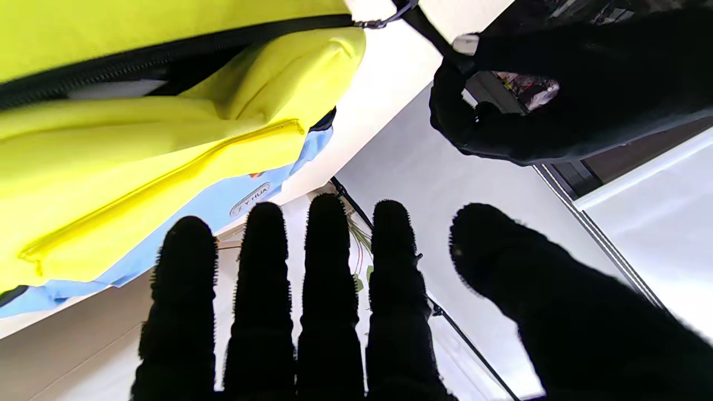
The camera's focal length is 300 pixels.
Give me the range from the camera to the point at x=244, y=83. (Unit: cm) Maybe 17.1 centimetres.
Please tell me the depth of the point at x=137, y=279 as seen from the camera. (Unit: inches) Estimated at 21.4 inches.
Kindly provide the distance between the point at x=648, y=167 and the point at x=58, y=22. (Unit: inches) 43.9 inches or so.
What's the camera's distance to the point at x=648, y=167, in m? I'd estimate 0.776 metres.
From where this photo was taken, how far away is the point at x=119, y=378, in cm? 45.2 centimetres from the camera.
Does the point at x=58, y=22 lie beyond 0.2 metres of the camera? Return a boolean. False
